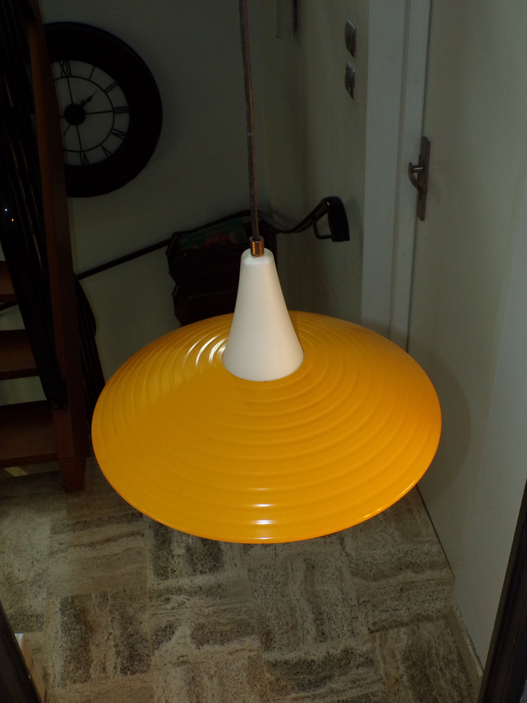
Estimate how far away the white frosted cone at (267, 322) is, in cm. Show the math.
Opposite edges: (269, 250), (244, 379)
Real span ≈ 13.1 cm
Span in the image = sqrt((269 - 244)^2 + (379 - 250)^2) = 131 px
Focal length ≈ 750 px
Depth = focal length * real span / span in the image = 750 * 13.1 / 131 = 75.0 cm
